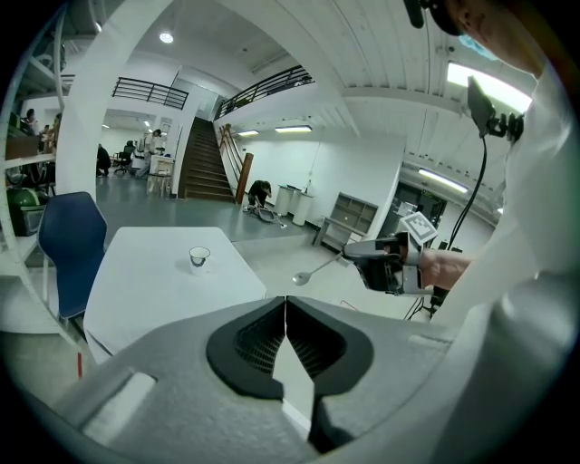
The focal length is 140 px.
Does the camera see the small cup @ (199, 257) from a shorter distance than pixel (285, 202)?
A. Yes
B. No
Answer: A
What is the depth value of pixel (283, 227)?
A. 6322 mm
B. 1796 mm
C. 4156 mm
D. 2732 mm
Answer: D
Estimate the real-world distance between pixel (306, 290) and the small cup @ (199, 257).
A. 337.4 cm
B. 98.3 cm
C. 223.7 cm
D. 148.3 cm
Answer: D
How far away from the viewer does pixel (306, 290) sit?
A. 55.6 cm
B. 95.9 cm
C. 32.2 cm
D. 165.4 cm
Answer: D
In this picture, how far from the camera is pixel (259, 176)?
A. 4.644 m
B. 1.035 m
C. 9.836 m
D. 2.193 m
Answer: A
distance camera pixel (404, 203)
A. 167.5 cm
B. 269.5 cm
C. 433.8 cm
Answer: C
